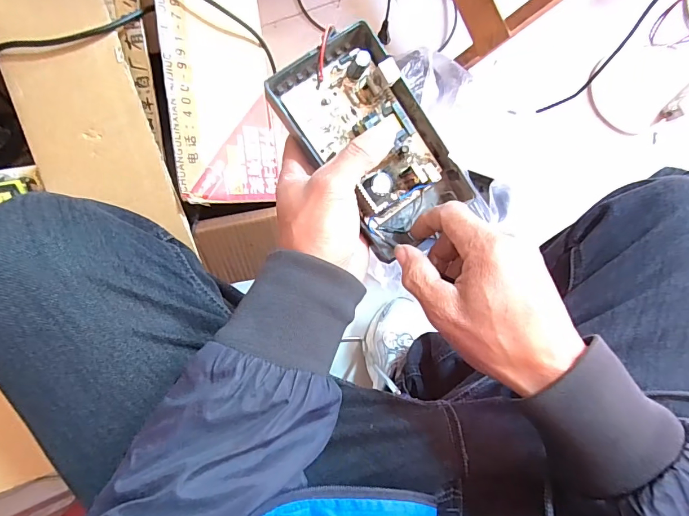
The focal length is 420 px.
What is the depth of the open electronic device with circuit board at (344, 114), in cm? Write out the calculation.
Edge pixels: (295, 60), (421, 243)
Real size ≈ 17.6 cm
Size in pixels = √((421 - 295)² + (243 - 60)²) = 222 px
Depth = focal length · real size / size in pixels = 420 · 17.6 / 222 = 33.3 cm
